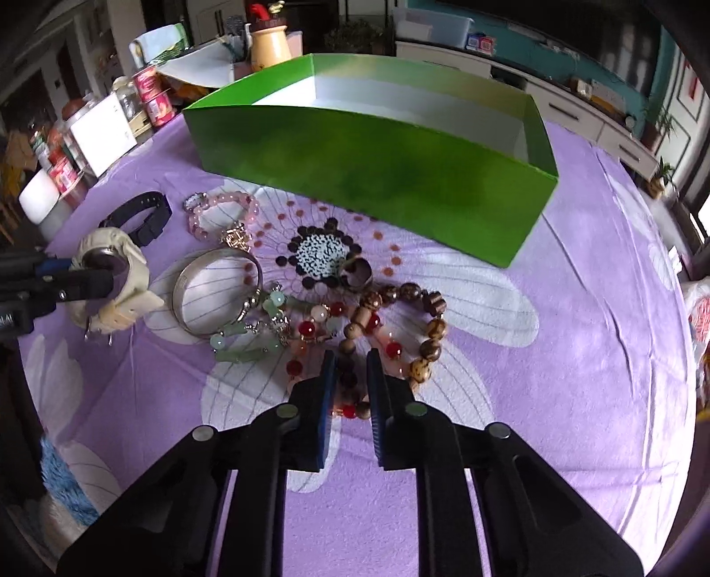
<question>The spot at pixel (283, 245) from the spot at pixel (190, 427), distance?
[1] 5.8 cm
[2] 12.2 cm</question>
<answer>2</answer>
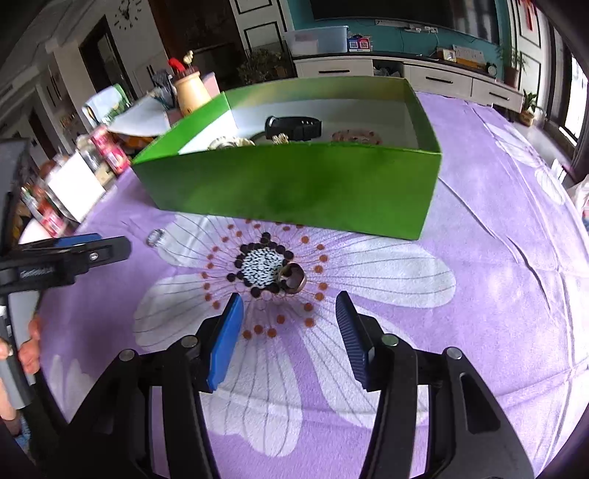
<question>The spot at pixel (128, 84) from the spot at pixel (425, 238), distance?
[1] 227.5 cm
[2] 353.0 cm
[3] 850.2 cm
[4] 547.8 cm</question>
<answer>2</answer>
